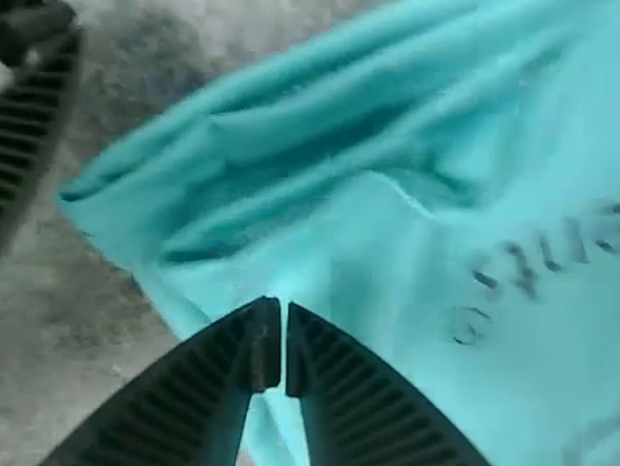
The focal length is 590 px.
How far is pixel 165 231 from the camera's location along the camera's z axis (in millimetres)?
164

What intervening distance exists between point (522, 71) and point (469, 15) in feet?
0.065

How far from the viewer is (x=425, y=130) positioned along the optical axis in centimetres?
15.4

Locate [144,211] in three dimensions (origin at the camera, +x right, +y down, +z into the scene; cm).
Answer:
(-4.5, -0.6, 16.1)

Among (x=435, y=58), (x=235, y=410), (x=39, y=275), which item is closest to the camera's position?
(x=235, y=410)

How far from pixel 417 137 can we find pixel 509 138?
0.024m

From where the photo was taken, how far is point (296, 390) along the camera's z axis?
0.116 metres

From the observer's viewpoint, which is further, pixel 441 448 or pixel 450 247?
pixel 450 247

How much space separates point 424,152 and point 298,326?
6.2 centimetres

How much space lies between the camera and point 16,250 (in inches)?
7.33

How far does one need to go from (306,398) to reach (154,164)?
7.7 centimetres

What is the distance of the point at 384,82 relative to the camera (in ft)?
0.487

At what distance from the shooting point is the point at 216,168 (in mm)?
160

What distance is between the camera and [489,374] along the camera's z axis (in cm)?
17.6

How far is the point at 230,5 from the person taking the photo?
6.35 inches

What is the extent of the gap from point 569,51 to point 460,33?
32 millimetres

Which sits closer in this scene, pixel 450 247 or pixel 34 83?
pixel 34 83

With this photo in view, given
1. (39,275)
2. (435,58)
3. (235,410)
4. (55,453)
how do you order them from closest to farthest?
(55,453)
(235,410)
(435,58)
(39,275)

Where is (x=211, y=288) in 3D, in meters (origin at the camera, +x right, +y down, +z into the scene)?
(-0.027, 0.015, 0.164)

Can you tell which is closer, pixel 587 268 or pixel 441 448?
pixel 441 448

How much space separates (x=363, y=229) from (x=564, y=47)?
7.1 cm

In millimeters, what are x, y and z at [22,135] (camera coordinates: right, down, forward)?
(-57, -19, 118)

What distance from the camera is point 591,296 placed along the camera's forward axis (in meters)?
0.170
